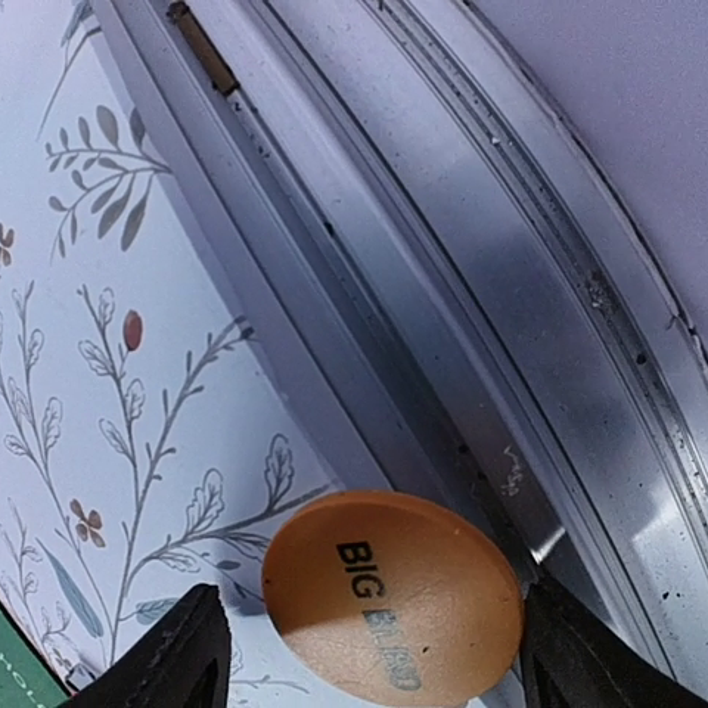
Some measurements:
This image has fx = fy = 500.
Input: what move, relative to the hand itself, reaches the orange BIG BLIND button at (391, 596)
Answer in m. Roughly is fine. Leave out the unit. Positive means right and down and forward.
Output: (+0.00, -0.02, -0.01)
